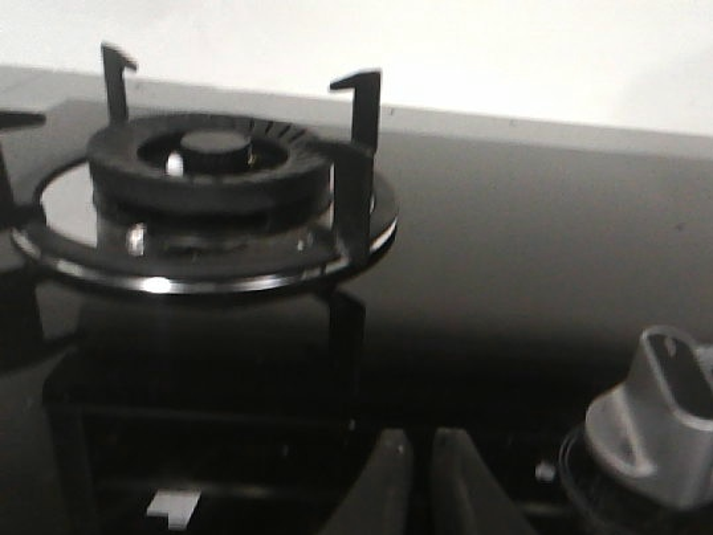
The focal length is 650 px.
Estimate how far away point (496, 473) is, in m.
0.194
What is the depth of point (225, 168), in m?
0.318
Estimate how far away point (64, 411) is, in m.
0.205
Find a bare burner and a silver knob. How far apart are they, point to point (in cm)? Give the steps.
Bare burner: pixel (206, 186), depth ≈ 28.3 cm
Silver knob: pixel (665, 421), depth ≈ 17.0 cm
Offset in the image plane ≈ 17.6 cm
Depth offset = 28.3 - 17.0 = 11.3 cm
Straight-line distance = √(offset in the image plane² + depth offset²) = √(17.6² + 11.3²) = 20.9 cm
